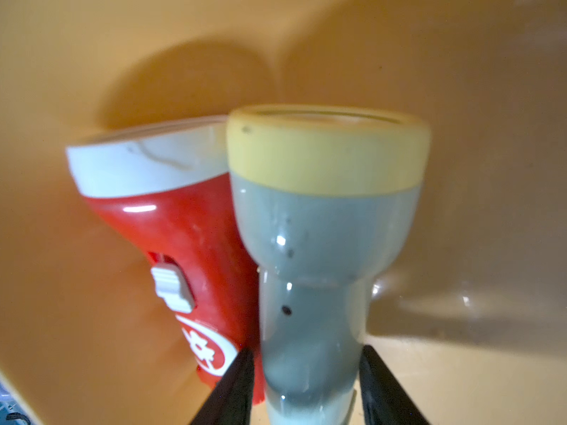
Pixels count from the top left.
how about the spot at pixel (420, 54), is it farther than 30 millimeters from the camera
Yes.
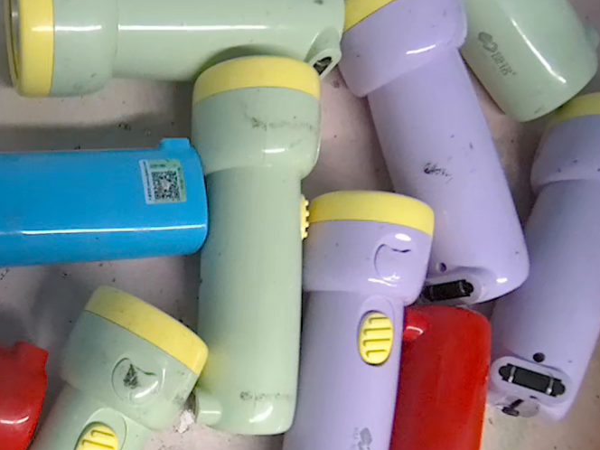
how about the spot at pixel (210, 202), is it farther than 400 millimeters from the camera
No.
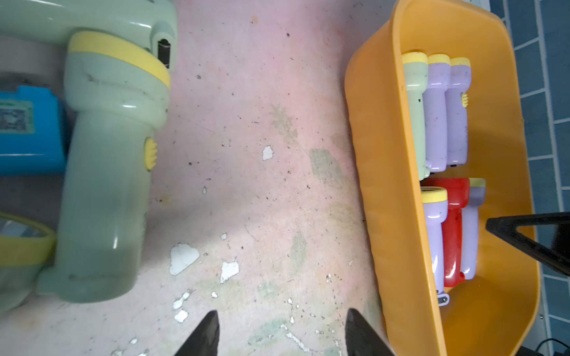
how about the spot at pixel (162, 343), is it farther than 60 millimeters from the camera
Yes.
